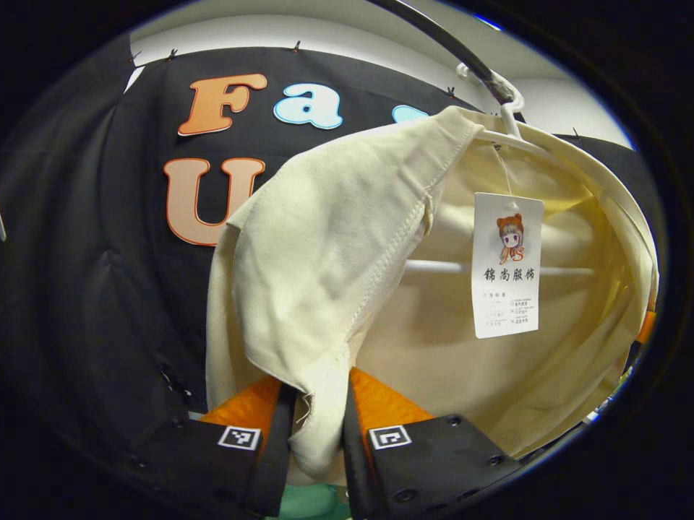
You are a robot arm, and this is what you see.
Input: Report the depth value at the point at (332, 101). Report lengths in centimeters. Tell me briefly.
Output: From the lens, the point at (332, 101) is about 63.5 cm away.
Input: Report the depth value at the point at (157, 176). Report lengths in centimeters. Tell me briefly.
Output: From the lens, the point at (157, 176) is about 50.7 cm away.
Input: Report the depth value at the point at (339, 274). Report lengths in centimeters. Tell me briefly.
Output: From the lens, the point at (339, 274) is about 9.4 cm away.
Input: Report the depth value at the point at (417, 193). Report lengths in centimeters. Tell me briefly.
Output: From the lens, the point at (417, 193) is about 9.6 cm away.
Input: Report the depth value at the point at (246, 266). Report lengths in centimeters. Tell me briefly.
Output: From the lens, the point at (246, 266) is about 9.1 cm away.
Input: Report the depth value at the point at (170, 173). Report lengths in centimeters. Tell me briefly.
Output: From the lens, the point at (170, 173) is about 51.4 cm away.
